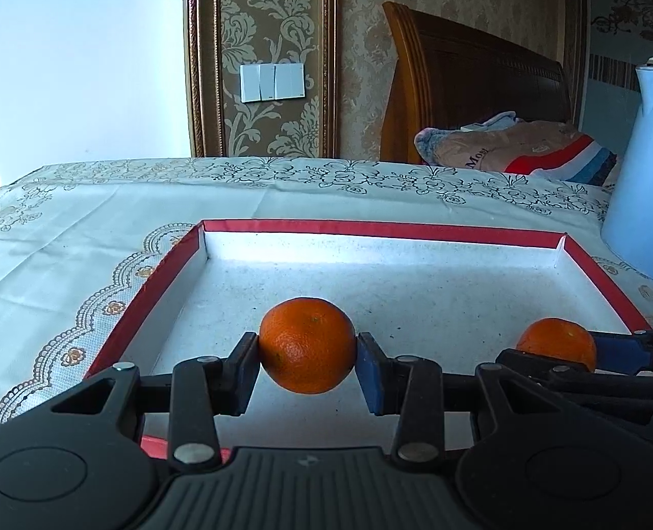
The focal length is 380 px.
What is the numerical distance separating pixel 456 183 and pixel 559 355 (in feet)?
1.288

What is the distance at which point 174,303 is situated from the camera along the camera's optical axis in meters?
0.240

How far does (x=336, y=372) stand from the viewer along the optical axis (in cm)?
14.1

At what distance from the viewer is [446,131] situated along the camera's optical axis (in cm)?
111.7

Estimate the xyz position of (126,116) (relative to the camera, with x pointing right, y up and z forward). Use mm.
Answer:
(-434, 322, 704)

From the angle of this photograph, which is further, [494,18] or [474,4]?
[494,18]

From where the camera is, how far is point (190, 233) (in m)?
0.272

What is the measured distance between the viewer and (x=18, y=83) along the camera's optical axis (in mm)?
526

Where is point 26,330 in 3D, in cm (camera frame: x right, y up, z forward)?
(-21.6, -5.1, 21.1)

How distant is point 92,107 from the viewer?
654 millimetres

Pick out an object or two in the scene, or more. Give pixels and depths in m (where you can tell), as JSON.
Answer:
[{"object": "lace tablecloth", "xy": [31, 237]}, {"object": "red tray", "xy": [143, 295], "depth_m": 0.210}, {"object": "wooden headboard", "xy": [475, 84], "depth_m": 1.261}]

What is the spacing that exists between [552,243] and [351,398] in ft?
0.753

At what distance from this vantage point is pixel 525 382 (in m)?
0.086

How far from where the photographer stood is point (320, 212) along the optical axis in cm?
38.8

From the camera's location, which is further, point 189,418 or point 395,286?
point 395,286

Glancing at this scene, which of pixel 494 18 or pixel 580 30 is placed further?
pixel 580 30

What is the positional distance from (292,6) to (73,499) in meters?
0.991

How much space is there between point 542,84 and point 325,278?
84.35 inches
